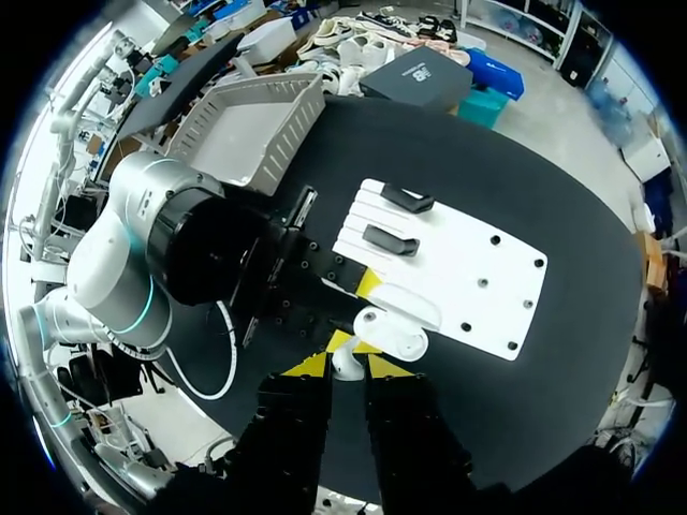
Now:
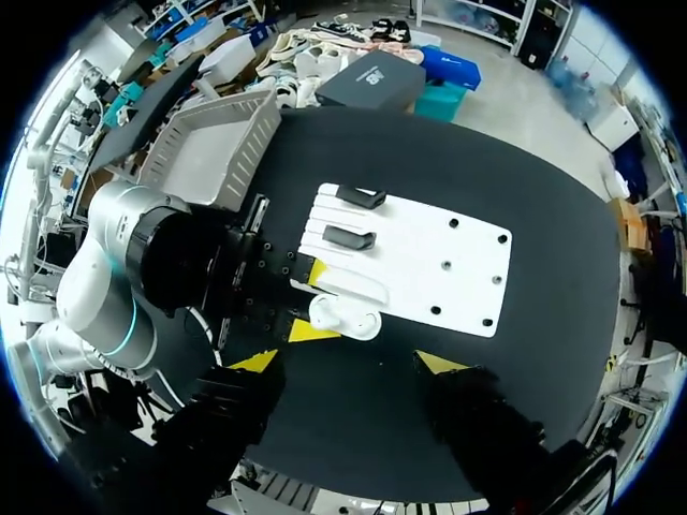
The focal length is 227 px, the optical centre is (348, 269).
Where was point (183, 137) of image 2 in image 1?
[218, 113]
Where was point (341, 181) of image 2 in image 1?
[385, 179]
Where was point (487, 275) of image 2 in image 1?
[520, 298]
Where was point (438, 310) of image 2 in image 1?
[468, 327]
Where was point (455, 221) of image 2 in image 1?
[497, 238]
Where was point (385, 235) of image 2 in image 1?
[428, 243]
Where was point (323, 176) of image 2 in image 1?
[366, 170]
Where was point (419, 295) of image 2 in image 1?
[454, 310]
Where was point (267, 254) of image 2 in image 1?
[311, 254]
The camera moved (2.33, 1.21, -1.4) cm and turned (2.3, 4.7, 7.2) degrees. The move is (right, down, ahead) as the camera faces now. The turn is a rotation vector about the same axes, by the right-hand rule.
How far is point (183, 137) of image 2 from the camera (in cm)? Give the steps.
Same point in image 1: (218, 113)
Lens distortion: too large to triangulate
Depth by eye ≈ 40.5 cm
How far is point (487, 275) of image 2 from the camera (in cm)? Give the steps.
Same point in image 1: (520, 298)
Lens distortion: too large to triangulate
Depth by eye ≈ 27.0 cm
